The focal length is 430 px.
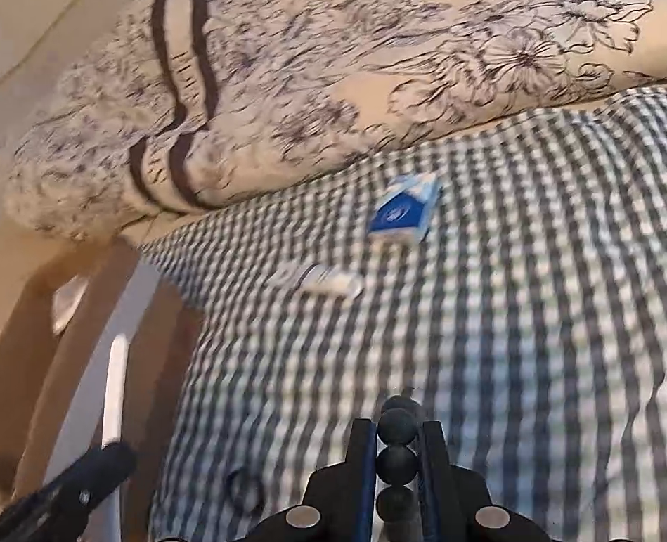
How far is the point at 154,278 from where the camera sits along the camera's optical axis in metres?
0.410

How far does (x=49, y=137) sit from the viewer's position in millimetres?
793

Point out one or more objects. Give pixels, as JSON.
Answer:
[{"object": "small black ring", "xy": [245, 488]}, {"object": "bead bracelet", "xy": [398, 463]}]

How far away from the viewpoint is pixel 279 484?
0.930 feet

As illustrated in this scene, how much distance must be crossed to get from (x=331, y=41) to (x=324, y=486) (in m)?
0.645

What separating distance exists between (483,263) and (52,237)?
37.91 inches

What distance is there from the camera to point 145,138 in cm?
64.5

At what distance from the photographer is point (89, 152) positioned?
0.742 meters

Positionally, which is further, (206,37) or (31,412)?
(206,37)

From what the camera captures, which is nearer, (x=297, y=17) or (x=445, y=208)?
(x=445, y=208)

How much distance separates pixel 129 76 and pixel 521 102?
77.9 cm

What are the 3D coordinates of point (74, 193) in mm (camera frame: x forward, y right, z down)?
(721, -503, -160)

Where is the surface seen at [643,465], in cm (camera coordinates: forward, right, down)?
(17.1, 16.5, 10.2)

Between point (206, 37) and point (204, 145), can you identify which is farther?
point (206, 37)

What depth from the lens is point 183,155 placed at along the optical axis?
588mm

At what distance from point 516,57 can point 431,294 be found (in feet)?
0.889

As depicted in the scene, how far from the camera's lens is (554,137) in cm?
35.9

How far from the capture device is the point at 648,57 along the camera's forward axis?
0.320m
